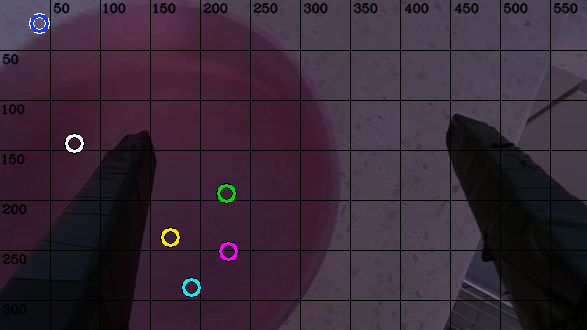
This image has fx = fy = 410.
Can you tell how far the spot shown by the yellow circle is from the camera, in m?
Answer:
0.169
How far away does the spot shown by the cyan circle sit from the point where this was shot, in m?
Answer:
0.163
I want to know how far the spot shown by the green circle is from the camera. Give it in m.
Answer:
0.172
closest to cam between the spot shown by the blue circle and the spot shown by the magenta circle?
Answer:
spot shown by the magenta circle
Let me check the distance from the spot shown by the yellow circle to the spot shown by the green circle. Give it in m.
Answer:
0.030
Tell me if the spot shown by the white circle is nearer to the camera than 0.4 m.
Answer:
yes
